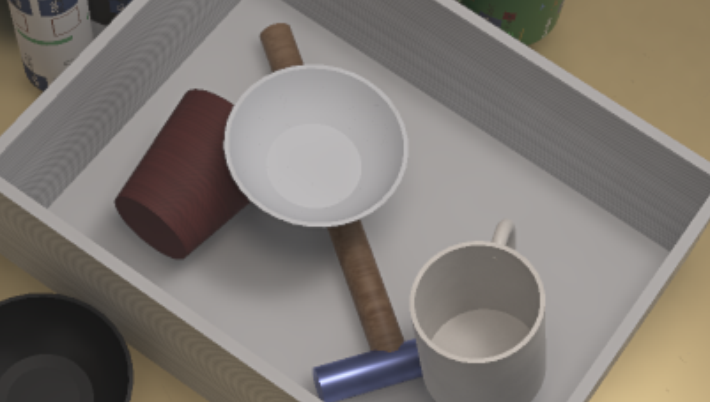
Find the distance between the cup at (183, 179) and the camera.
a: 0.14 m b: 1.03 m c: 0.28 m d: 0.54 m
b
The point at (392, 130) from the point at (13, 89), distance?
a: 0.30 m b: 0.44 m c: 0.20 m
a
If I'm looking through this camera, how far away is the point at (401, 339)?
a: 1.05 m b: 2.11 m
a
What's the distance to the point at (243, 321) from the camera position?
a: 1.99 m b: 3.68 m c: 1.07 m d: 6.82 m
c
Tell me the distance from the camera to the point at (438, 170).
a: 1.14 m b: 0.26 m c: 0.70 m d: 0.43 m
a
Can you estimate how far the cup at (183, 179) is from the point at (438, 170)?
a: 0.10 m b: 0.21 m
b
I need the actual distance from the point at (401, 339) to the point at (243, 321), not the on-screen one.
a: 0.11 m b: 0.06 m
a
